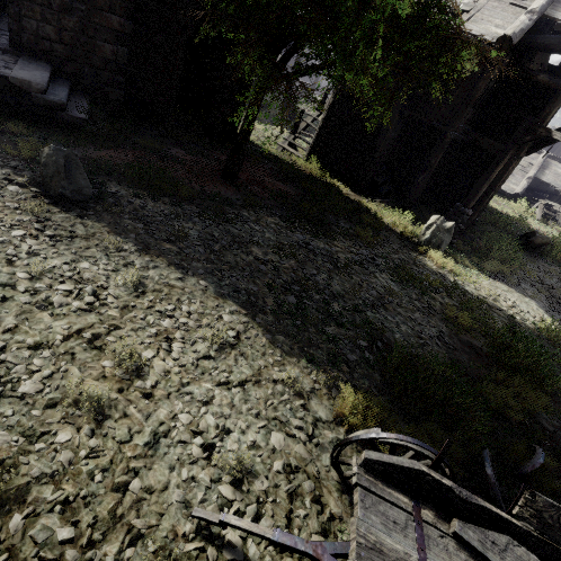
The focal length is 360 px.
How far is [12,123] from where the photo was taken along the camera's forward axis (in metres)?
8.80

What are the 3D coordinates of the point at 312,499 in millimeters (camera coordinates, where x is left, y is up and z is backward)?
(-337, -2396, -3977)

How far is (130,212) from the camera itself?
24.4 feet

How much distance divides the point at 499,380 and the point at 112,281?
7828mm

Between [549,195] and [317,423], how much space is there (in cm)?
3646

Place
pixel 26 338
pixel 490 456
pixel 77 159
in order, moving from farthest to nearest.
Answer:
pixel 77 159
pixel 490 456
pixel 26 338

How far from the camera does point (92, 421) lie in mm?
3574

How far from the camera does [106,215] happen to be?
6968 mm

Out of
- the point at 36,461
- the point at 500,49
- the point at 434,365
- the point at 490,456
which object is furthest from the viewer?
the point at 500,49

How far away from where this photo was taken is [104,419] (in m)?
3.65

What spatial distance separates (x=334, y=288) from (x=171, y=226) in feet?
12.8

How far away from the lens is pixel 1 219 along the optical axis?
5.59 metres

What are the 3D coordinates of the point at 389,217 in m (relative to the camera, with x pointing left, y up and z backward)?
(-4.19, 2.44, -14.45)

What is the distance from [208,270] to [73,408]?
371cm

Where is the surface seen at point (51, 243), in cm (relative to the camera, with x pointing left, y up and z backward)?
(369, 59, -552)

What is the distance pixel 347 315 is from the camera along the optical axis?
764 cm

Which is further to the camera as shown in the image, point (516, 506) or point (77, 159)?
point (77, 159)

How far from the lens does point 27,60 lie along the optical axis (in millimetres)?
10253

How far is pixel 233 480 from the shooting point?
3.75 meters

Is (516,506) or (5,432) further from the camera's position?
(516,506)

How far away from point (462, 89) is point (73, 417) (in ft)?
52.9

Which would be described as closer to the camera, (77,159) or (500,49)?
(77,159)

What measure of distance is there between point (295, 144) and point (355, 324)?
563 inches
